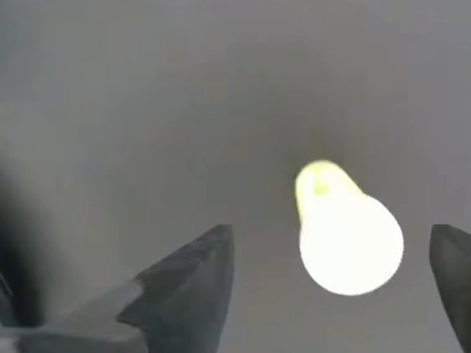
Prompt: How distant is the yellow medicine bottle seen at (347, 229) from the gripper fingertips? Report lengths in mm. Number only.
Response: 8

